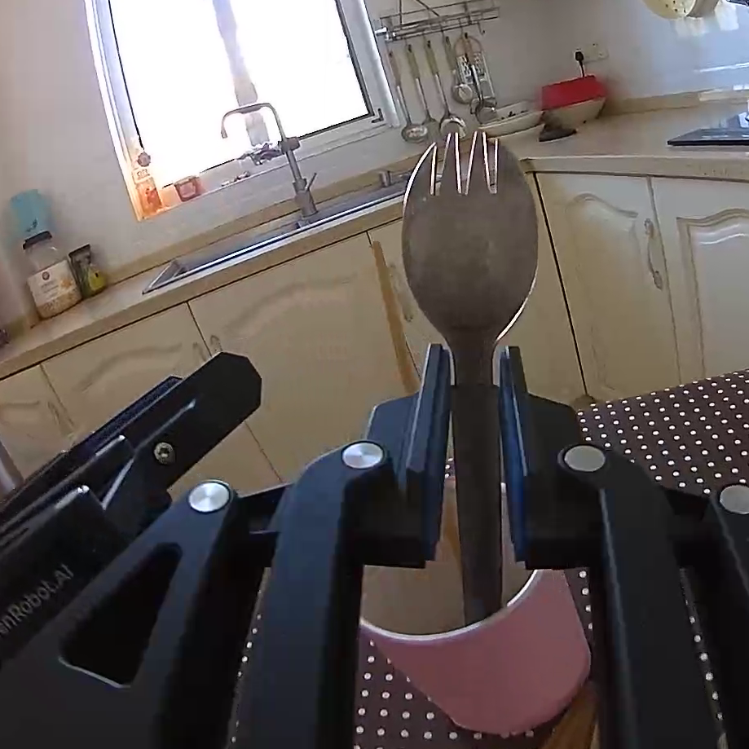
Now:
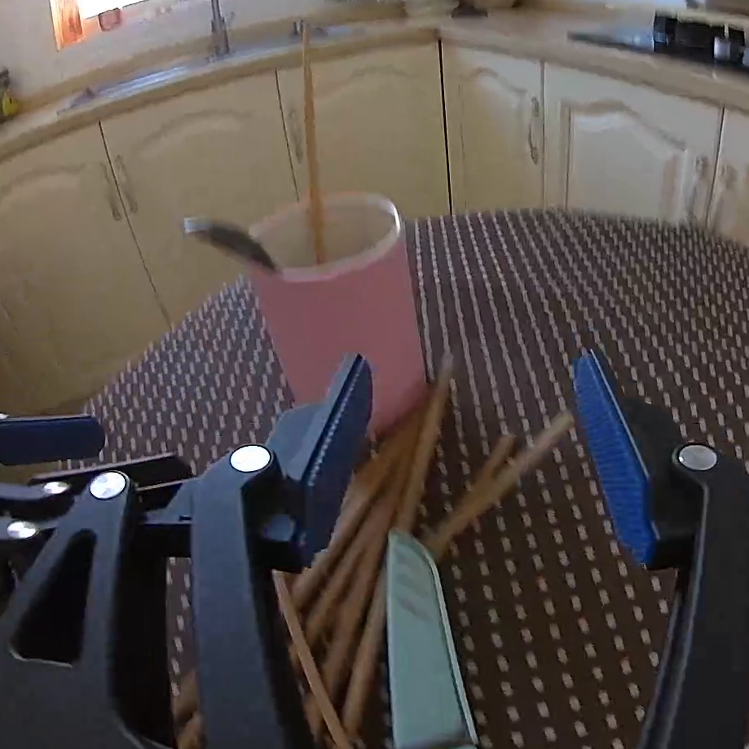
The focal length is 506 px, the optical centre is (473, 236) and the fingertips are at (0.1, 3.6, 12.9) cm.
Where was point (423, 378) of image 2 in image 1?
[588, 667]
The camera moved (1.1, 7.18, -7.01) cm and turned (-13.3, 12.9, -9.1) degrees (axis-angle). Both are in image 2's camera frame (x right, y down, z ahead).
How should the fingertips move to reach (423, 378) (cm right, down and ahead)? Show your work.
Same point in image 1: (588, 667)
Lens distortion: too large to triangulate
Depth by eye ≈ 27.0 cm
Right of the camera ≈ -2.8 cm
Down from the camera ≈ 7.8 cm
Offset = (right, down, depth) - fingertips = (-2.8, 7.8, 27.0) - (0.1, 3.6, 12.9) = (-2.9, 4.2, 14.1) cm
Would the fingertips close on that exact spot? no
